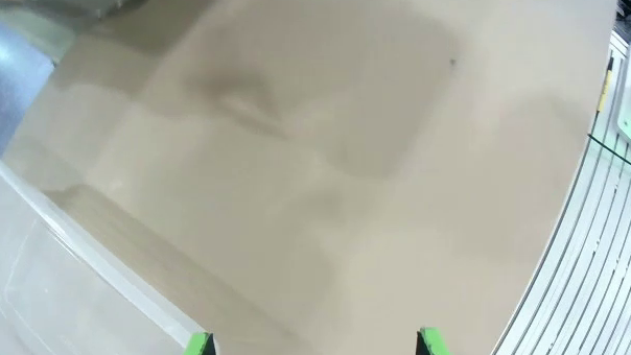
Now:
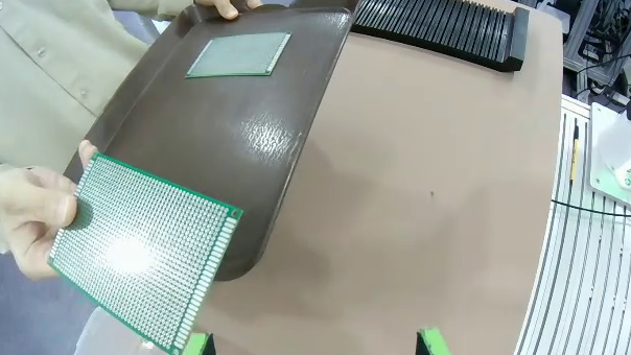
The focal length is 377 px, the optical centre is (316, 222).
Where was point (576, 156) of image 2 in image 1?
[607, 88]
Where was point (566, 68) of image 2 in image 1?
hidden
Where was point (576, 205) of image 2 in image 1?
[599, 140]
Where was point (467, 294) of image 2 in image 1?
[475, 207]
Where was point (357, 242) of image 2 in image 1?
[337, 101]
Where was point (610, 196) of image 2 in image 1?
out of view
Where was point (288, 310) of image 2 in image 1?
[221, 181]
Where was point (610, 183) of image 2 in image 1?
out of view
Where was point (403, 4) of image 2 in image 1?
out of view
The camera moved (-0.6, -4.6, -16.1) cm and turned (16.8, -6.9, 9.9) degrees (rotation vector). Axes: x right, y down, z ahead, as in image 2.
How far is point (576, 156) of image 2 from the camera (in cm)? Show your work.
Match in image 1: (607, 88)
Lens distortion: too large to triangulate
Depth ≈ 67.1 cm
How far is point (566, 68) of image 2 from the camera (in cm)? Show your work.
Match in image 1: hidden, so can't triangulate
Depth ≈ 149.8 cm
